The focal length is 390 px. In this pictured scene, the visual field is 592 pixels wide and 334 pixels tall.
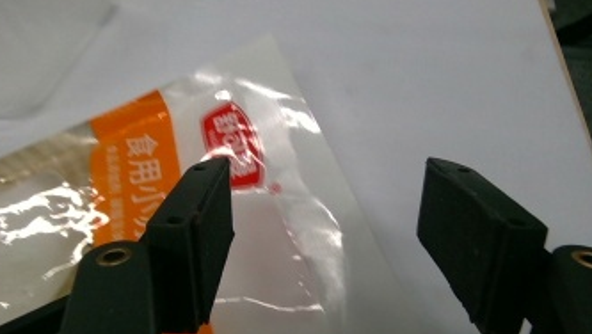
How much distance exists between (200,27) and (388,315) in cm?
21.0

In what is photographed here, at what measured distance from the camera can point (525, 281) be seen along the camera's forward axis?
0.07 metres

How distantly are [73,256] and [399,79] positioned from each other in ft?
0.55

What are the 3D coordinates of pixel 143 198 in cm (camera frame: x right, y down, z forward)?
(-6.1, 1.2, 15.3)

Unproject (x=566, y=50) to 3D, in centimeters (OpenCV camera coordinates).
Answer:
(79.3, -34.2, 113.7)

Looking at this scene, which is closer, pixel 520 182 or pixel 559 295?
pixel 559 295

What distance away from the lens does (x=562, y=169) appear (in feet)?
0.52

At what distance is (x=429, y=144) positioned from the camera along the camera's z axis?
6.84 inches

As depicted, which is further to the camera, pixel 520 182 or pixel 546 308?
pixel 520 182

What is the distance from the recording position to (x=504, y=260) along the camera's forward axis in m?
0.07

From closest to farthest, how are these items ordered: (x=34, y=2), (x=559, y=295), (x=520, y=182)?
(x=559, y=295) → (x=520, y=182) → (x=34, y=2)

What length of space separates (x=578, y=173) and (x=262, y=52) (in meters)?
0.14

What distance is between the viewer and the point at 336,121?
0.620 ft

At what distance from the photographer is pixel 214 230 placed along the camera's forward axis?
8.3 centimetres

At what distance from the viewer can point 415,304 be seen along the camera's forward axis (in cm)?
13.4

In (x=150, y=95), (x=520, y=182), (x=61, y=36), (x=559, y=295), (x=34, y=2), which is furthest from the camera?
(x=61, y=36)

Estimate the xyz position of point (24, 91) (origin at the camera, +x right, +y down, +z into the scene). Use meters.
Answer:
(-0.151, -0.042, 0.212)

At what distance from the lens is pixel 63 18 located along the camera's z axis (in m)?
0.23

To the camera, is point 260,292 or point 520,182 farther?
point 520,182

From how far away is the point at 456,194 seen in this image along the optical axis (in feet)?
0.28

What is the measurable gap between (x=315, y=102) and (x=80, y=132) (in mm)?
112

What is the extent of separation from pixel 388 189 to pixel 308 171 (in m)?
0.04

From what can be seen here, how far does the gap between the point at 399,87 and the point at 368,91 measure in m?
0.01
